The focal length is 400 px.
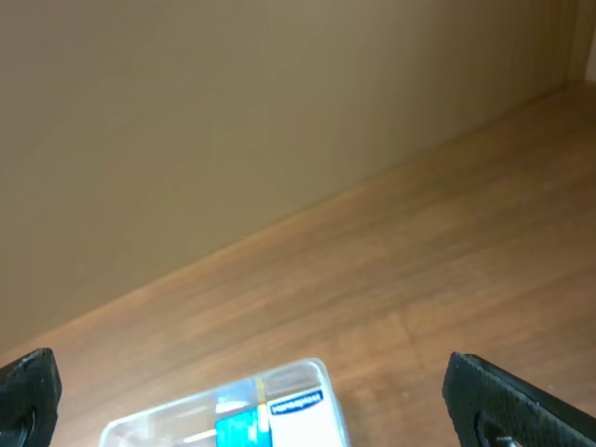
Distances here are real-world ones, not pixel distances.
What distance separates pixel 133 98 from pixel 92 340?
0.506 m

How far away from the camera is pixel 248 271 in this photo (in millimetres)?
750

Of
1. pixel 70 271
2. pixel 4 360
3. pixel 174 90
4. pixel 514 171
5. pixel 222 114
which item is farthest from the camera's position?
pixel 4 360

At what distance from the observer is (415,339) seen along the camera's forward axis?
1.816 feet

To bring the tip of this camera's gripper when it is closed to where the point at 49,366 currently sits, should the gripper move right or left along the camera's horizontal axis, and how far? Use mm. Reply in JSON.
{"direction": "left", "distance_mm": 48}

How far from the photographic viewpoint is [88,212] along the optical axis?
2.211ft

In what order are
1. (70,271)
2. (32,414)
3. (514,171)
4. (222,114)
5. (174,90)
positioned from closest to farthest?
(32,414) < (174,90) < (222,114) < (514,171) < (70,271)

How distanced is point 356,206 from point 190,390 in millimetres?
427

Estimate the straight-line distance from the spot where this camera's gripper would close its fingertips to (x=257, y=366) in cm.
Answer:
55.0

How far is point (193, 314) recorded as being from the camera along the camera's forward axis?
72.8 cm

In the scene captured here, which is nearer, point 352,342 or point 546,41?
point 352,342

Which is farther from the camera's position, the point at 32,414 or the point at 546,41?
the point at 546,41

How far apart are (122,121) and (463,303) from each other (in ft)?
1.813

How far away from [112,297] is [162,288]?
0.123 metres

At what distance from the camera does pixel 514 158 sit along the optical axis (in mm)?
698

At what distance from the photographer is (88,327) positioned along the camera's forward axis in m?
0.812

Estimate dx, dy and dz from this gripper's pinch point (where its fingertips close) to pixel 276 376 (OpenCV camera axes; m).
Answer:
(-0.019, 0.153, 0.397)

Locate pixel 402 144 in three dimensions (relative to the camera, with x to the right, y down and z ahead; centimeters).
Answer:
(19.1, -14.6, 76.2)

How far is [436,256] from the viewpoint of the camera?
2.058ft

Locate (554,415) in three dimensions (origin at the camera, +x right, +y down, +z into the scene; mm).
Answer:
(41, 31, 68)

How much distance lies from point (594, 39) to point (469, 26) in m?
0.233

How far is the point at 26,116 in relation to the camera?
1.762 ft

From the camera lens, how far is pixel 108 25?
0.493m

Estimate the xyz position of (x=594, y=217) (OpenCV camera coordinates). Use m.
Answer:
(0.398, -0.008, 0.578)

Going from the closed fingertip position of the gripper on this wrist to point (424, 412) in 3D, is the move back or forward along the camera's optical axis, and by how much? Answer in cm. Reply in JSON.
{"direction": "forward", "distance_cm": 39.5}

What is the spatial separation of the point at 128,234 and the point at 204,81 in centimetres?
32.7

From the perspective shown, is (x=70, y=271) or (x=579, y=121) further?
(x=70, y=271)
